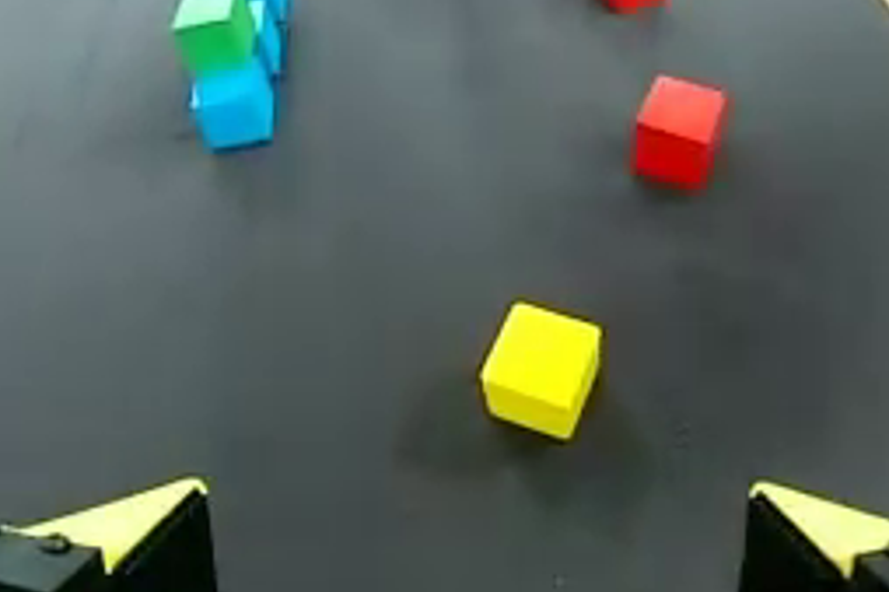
How broad is the yellow cube @ column 537, row 376? About 3.3 centimeters.
Which object has the greater depth, the red cube @ column 677, row 124 or the yellow cube @ column 537, row 376? The red cube.
